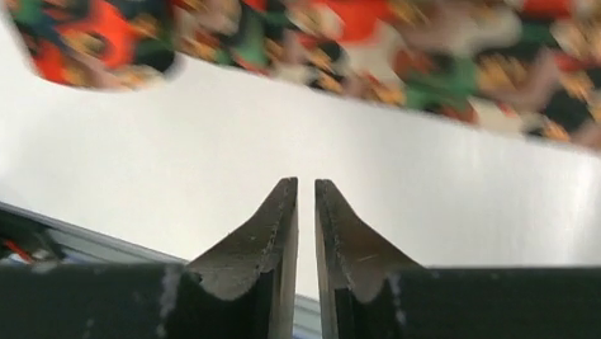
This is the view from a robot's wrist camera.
Say whether the patterned cloth @ (563, 41) is less than 20 centimetres from the pincer tips. Answer: Yes.
